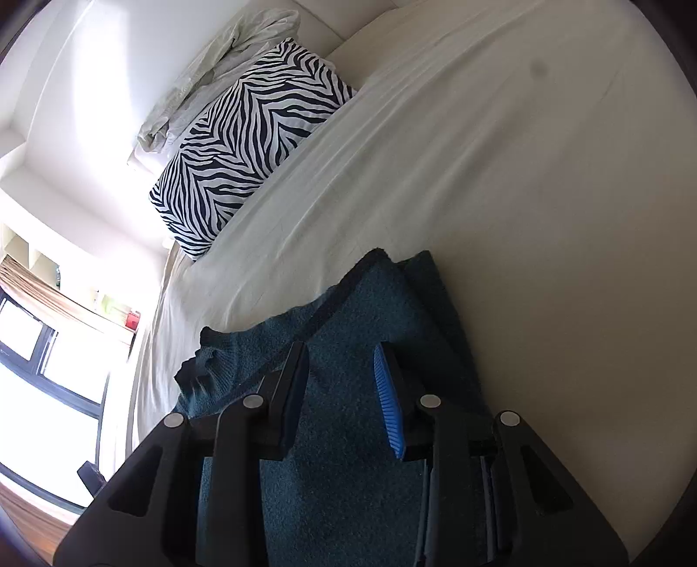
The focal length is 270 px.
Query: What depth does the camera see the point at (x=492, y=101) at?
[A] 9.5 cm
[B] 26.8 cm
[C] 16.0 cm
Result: [C]
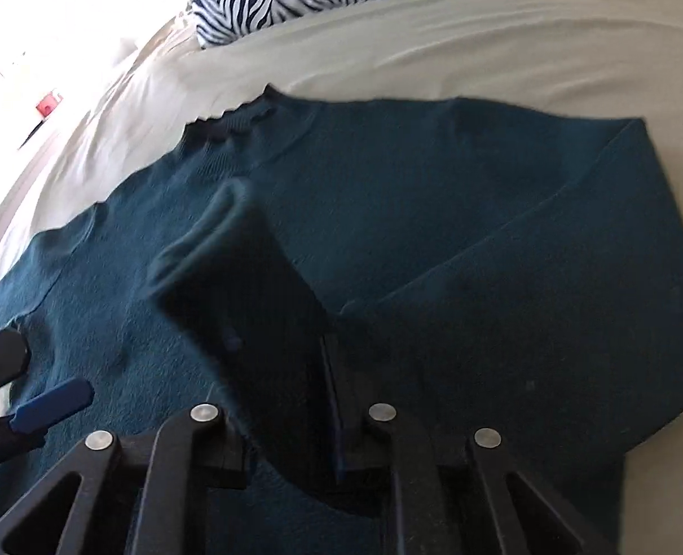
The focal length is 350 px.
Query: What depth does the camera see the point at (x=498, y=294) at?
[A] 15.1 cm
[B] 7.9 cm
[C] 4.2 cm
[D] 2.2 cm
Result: [A]
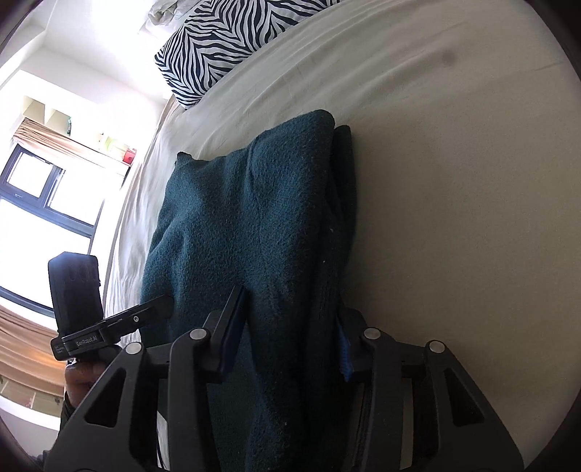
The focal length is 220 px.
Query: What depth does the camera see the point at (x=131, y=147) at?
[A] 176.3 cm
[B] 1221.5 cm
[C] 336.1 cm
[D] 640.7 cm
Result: [A]
